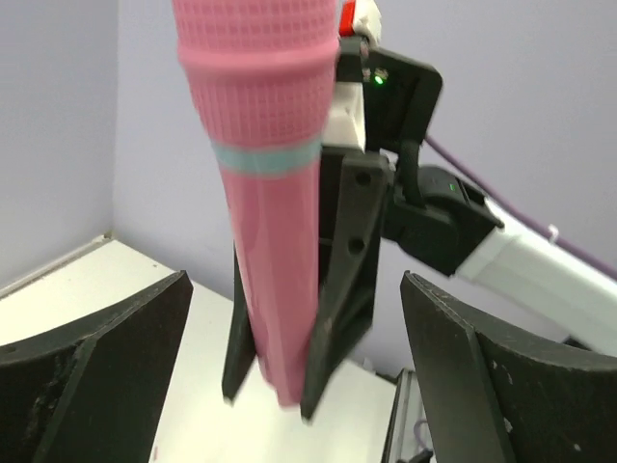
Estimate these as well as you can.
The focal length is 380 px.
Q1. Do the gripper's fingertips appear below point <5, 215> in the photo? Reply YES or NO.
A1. YES.

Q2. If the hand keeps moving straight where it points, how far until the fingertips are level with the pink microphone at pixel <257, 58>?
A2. Approximately 1.1 cm.

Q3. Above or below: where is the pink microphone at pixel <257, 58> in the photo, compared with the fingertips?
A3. Above.

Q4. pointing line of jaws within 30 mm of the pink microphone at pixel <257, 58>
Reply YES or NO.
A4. NO

